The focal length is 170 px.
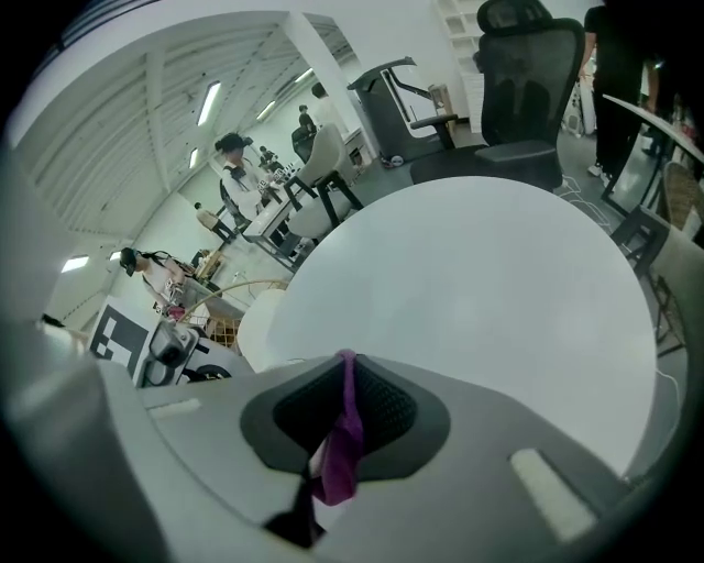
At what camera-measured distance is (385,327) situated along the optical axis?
0.566 feet

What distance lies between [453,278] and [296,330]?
8.56 inches

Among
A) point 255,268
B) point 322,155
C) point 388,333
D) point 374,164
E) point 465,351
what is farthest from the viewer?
point 255,268

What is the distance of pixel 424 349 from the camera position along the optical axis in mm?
142

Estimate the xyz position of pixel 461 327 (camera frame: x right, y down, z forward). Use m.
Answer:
(0.101, 0.045, 0.134)

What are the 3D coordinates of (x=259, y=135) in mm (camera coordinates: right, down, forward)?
(-2290, -3533, 3013)

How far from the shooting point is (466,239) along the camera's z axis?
0.559 feet

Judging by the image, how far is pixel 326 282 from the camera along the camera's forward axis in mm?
254

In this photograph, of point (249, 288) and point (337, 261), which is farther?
point (249, 288)

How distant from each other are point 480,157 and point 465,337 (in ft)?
1.355

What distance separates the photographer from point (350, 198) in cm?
80.8

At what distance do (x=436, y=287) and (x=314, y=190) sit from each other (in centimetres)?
128.3

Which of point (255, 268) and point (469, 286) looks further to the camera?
point (255, 268)

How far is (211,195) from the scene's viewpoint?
3634 mm

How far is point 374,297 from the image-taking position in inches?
7.82

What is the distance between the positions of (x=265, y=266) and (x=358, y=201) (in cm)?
227.6

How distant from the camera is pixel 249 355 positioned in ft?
1.750

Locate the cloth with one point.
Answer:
(339,462)
